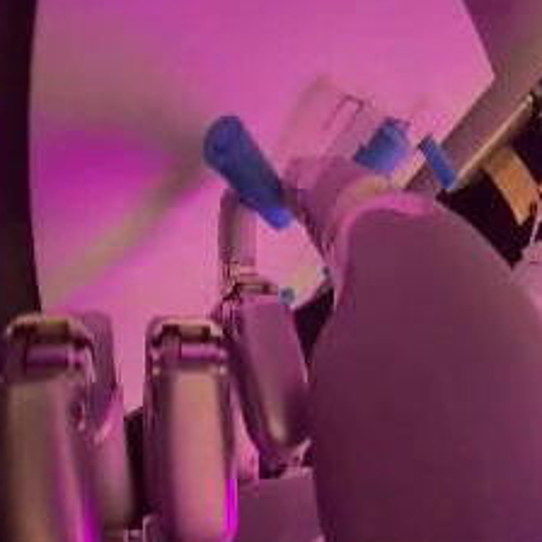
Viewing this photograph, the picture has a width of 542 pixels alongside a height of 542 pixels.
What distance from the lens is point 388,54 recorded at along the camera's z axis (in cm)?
14.7

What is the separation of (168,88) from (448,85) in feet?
0.739

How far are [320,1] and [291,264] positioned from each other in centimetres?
21.5

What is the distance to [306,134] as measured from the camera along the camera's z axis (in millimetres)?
148

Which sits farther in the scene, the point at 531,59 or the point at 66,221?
the point at 531,59

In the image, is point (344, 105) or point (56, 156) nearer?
point (56, 156)

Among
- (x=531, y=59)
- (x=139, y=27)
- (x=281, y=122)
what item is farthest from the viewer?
(x=531, y=59)

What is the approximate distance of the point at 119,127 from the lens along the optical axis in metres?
0.093

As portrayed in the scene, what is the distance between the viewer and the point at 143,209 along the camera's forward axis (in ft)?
0.416

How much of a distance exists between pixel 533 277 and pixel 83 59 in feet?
1.442

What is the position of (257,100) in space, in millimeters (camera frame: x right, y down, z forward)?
(-6, -54, 122)

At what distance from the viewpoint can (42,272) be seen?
4.31 inches

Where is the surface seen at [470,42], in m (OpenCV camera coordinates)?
(0.141, -0.136, 0.186)

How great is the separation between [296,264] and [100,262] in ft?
0.682

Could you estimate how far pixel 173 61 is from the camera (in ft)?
0.290

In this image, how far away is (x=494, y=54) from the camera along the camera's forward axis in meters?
0.231

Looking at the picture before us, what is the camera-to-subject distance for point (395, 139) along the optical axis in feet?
0.527

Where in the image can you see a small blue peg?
(245, 156)
